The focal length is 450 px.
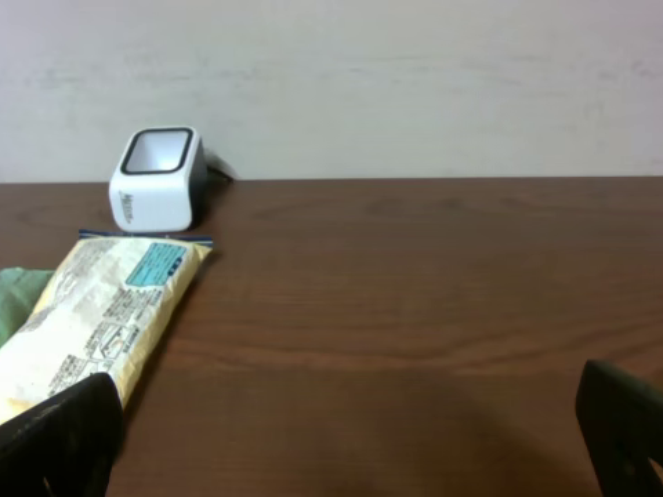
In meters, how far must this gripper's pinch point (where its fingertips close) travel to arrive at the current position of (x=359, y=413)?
0.205

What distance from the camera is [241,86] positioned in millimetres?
556

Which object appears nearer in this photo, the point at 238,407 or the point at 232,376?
the point at 238,407

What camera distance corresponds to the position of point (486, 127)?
55.9cm

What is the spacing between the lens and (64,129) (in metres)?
0.604

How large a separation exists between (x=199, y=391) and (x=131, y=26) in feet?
1.462

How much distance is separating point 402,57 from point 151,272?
36.9 cm

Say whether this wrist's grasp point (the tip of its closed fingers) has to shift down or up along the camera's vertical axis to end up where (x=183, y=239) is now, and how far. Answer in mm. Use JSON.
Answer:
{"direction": "up", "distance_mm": 44}

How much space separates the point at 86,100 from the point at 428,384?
0.552m

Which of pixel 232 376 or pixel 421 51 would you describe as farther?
pixel 421 51

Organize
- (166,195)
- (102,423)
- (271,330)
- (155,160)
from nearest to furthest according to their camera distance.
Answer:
(102,423)
(271,330)
(166,195)
(155,160)

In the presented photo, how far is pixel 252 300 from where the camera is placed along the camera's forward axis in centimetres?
39.4

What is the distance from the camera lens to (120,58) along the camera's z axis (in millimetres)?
549

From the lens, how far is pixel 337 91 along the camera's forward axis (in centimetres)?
55.0

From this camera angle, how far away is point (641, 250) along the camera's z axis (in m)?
0.427

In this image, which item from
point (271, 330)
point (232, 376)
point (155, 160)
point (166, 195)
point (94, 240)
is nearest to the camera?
point (232, 376)

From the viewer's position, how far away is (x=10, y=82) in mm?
576

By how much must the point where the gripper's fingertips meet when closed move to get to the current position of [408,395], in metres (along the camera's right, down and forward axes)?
(0.049, 0.063, 0.201)

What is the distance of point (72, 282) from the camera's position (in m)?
0.364

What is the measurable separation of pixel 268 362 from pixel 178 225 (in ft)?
0.771

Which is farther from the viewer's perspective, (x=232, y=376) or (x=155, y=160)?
(x=155, y=160)

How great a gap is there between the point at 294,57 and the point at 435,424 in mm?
437

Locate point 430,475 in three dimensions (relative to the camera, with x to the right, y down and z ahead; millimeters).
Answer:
(55, 127, 249)

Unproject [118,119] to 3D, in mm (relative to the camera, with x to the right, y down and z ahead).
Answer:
(-281, -170, 592)

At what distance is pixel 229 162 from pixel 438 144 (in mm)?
279

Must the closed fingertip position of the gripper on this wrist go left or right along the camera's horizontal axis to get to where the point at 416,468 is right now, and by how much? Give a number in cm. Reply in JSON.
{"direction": "right", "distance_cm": 4.7}

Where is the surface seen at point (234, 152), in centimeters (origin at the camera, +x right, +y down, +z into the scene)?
(-13.1, -12.9, 60.4)
